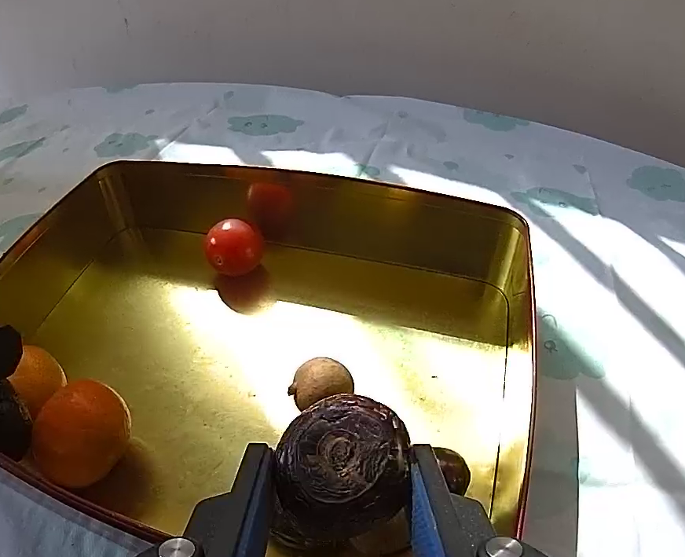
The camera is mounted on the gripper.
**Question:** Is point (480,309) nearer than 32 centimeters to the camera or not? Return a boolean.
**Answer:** true

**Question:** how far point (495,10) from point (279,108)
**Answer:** 26.6 centimeters

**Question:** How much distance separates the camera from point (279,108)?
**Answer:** 42.4 centimeters

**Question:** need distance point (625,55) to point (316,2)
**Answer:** 35.8 centimeters

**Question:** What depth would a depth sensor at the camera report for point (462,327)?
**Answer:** 22.5 centimeters

